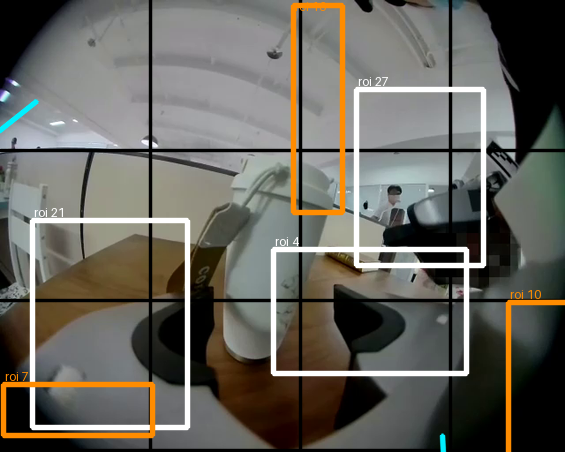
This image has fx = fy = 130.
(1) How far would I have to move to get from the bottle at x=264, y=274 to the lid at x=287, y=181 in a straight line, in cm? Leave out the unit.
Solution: 5.8
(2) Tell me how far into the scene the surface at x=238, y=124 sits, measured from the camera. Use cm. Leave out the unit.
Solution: 350.9
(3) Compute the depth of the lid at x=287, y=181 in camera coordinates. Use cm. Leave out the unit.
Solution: 7.4
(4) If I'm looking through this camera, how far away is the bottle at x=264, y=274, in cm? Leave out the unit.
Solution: 8.1
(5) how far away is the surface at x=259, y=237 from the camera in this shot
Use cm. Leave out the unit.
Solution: 7.9
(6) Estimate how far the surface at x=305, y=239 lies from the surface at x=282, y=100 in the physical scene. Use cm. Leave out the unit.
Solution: 392.6
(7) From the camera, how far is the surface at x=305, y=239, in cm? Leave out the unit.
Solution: 8.6
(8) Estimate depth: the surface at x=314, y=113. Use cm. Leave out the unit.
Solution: 285.2
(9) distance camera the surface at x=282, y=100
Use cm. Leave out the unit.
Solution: 256.3
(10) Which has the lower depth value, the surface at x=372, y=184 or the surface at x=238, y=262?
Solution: surface at x=238, y=262
